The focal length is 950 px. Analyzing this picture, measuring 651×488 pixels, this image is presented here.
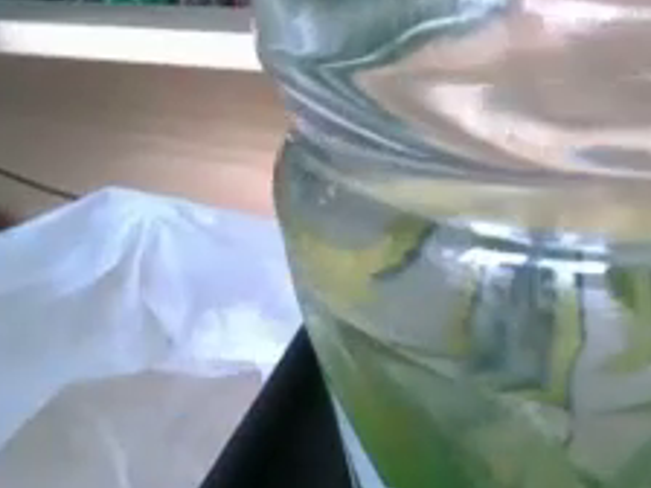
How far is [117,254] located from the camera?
0.443 metres

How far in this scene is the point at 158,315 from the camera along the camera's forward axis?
464 mm

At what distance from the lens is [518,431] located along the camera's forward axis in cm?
7.1

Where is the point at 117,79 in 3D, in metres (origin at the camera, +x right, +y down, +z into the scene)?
(-0.127, -0.105, 0.664)

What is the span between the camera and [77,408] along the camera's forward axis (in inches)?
18.46

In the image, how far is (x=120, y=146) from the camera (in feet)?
2.260

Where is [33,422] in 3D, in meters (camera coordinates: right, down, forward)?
(-0.124, 0.080, 0.459)

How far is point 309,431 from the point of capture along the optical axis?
0.095 meters

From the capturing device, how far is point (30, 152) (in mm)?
732

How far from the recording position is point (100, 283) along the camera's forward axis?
447 millimetres

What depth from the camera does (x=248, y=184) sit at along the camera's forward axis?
0.642 meters

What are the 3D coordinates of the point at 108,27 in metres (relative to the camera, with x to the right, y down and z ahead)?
(-0.106, -0.111, 0.537)
